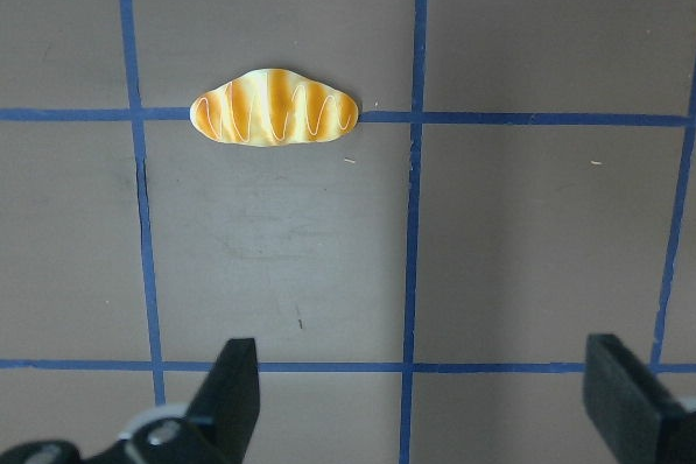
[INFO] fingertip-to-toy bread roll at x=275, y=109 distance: 31.4 cm
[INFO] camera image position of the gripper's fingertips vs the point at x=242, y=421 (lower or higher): higher
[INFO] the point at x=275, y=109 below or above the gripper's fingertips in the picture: above
